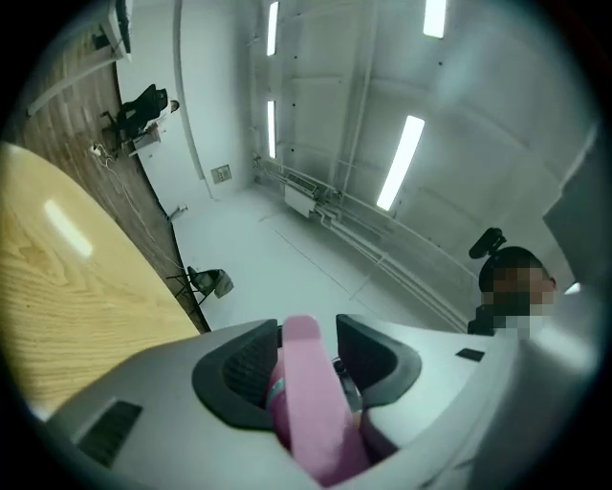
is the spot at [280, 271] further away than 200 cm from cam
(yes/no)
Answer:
Yes.
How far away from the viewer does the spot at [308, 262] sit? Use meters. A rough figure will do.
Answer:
3.29 m.
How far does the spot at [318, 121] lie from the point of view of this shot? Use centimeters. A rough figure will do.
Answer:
284 cm.
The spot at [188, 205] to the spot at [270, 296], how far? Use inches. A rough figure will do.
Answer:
174 in.
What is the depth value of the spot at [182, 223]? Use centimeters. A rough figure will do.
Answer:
396 cm.
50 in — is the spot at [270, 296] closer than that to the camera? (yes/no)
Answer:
No.
